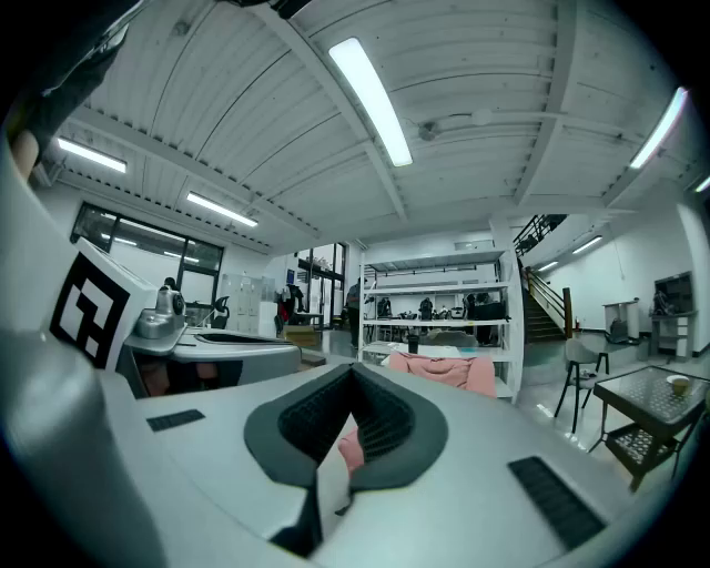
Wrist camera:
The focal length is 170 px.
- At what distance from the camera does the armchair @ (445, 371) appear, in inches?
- Somewhere near 34.6 inches.
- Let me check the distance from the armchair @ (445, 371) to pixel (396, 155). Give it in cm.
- The distance is about 180.4 centimetres.
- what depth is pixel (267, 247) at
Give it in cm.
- The camera is 459.2 centimetres from pixel (267, 247).
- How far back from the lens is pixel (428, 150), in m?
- Looks like 1.562 metres.
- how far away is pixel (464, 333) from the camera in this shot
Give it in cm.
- 221.0 centimetres or so.
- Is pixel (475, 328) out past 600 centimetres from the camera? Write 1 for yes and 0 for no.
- 0
